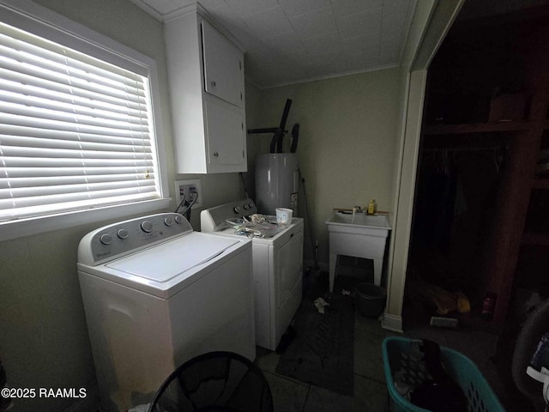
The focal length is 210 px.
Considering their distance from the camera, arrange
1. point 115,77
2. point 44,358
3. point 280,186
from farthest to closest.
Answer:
1. point 280,186
2. point 115,77
3. point 44,358

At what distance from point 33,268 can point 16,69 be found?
0.84 m

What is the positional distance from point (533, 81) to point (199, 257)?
7.86 ft

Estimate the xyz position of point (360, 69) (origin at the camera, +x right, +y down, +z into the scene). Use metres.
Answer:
(0.90, -1.43, 2.21)

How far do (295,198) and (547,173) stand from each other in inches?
74.5

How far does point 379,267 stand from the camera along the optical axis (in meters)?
2.04

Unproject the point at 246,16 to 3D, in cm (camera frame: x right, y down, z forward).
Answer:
(-18, -125, 140)

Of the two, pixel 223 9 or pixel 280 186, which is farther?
pixel 280 186

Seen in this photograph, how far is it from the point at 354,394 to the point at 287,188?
1644 mm

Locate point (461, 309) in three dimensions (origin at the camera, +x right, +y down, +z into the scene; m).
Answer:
(1.56, 0.86, 1.76)

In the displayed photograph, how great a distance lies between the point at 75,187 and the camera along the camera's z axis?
1.08 m

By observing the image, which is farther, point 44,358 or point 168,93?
point 168,93

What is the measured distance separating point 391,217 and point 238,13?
1.99 m

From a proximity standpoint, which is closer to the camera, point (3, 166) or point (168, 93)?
point (3, 166)

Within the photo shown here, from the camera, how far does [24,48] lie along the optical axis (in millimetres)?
892

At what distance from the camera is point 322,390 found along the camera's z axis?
1292mm

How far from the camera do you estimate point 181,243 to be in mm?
1260

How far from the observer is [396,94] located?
2152 millimetres

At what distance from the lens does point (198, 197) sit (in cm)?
177

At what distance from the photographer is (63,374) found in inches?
41.8

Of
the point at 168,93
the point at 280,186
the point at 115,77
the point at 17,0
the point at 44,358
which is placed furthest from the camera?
the point at 280,186

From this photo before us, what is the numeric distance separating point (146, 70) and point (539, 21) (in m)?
2.62

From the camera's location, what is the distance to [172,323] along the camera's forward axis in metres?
0.80
